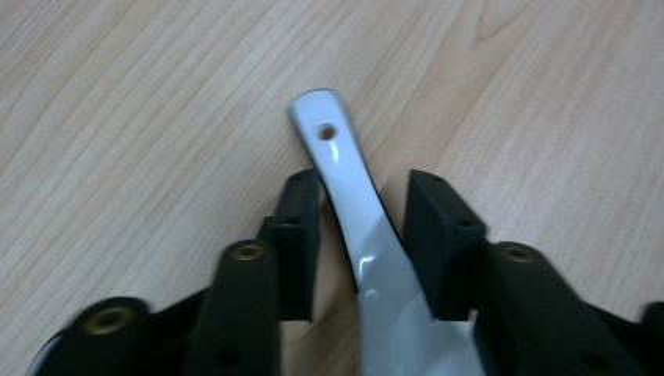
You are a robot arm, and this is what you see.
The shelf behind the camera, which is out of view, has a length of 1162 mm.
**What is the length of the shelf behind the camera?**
1162 mm

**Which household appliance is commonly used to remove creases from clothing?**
An iron

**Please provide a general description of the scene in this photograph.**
A glossy white utensil, which resembles a spoon, lies on a light surface with a wood grain pattern. The end of its handle has a small hole, and the opposite end extends beyond the bottom of the view. Two black gripper jaws are positioned on either side of the handle.

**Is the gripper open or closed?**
Open, with its jaws apart

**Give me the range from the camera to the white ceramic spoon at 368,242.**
Depth: 3.6 inches.

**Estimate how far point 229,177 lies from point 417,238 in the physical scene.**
2.6 inches

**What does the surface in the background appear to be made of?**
The surface appears to be made of light-coloured wood or a wood-effect laminate.

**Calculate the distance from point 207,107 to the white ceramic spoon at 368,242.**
Straight line: 3.0 inches.

